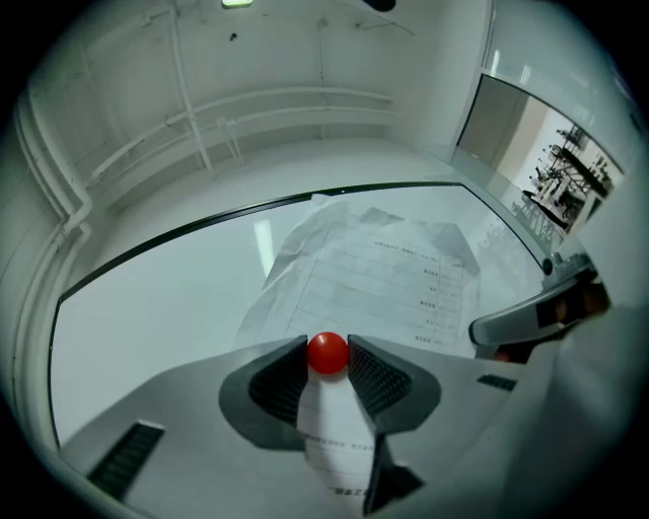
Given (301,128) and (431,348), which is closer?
(431,348)

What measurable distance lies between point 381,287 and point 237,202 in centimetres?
98.3

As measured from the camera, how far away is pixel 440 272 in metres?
0.153

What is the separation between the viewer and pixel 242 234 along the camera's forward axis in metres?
0.164

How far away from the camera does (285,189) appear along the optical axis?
2.972 ft

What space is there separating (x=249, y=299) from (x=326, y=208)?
15.0 cm

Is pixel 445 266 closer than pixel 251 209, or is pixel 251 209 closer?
pixel 445 266

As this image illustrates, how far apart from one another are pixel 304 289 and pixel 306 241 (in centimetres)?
5.2

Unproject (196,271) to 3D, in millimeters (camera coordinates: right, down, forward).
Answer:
(-134, 12, 130)

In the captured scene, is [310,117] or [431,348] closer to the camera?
[431,348]

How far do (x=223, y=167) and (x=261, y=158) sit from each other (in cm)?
38.1

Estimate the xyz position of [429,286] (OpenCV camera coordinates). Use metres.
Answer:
(0.108, 0.028, 0.142)

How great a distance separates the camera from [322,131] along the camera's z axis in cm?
161.5

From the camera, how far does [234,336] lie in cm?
10.1

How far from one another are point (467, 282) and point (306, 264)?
0.639 feet

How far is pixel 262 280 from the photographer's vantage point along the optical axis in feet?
0.432

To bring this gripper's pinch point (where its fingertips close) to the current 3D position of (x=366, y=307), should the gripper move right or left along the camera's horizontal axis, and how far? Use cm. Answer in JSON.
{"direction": "right", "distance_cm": 2.7}

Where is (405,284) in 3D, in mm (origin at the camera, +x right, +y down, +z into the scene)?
(78, 25, 141)

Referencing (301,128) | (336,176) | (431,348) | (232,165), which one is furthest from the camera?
(301,128)

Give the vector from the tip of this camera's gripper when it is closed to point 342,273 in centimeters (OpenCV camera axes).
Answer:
(0.7, -4.0, 3.3)

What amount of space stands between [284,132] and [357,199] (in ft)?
6.253

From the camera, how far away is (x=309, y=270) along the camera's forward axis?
5.60 inches

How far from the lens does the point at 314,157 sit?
49.73 inches

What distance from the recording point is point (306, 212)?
19.7 cm

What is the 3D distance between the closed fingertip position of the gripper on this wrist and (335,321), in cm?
0.8

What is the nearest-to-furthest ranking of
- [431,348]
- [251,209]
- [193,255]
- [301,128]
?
[431,348]
[193,255]
[251,209]
[301,128]

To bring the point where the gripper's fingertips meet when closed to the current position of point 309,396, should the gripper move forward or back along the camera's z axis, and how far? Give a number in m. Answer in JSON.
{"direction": "back", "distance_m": 0.026}
